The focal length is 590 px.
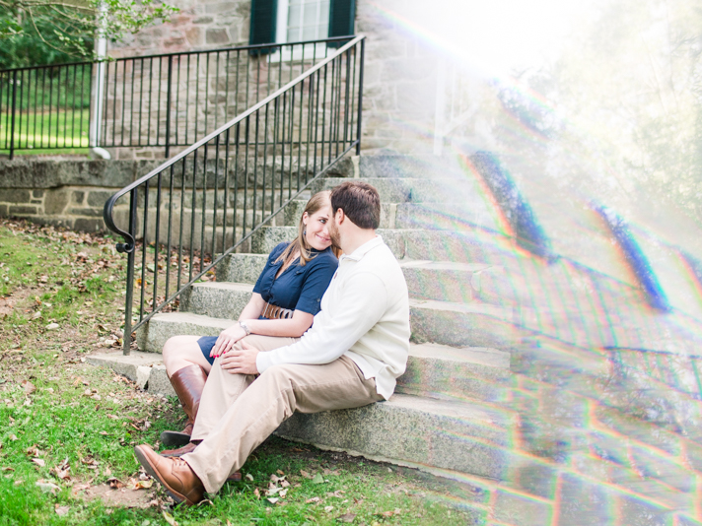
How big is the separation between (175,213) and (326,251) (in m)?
3.26

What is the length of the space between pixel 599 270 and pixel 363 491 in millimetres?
1418

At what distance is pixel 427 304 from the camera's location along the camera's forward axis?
3.14 metres

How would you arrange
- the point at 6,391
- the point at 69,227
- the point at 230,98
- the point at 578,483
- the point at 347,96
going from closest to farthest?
the point at 578,483 → the point at 6,391 → the point at 347,96 → the point at 69,227 → the point at 230,98

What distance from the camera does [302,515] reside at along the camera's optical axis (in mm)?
2130

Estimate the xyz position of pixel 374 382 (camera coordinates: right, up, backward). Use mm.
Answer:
(96, -499, -2473)

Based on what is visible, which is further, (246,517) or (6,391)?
(6,391)

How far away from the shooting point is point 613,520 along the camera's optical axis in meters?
1.72

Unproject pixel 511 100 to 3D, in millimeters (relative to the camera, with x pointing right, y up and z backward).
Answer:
(547, 554, -2040)

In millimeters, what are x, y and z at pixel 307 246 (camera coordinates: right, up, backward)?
(-210, 78, -2836)

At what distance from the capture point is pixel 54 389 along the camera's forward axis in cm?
311

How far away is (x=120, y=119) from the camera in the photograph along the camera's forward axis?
26.5 ft

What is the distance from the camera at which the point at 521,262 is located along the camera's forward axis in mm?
1780

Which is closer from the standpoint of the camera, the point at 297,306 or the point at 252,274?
the point at 297,306

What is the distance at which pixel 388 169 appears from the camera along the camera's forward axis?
484 cm

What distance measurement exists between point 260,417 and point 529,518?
1.01 metres

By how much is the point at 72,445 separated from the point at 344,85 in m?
5.04

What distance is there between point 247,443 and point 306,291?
0.77 m

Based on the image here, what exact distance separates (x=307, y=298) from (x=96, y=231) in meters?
4.23

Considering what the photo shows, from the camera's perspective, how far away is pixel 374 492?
231cm

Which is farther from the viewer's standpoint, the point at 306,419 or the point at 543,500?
the point at 306,419

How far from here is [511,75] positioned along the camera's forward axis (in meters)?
2.06

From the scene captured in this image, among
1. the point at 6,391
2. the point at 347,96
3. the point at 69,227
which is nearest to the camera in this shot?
the point at 6,391
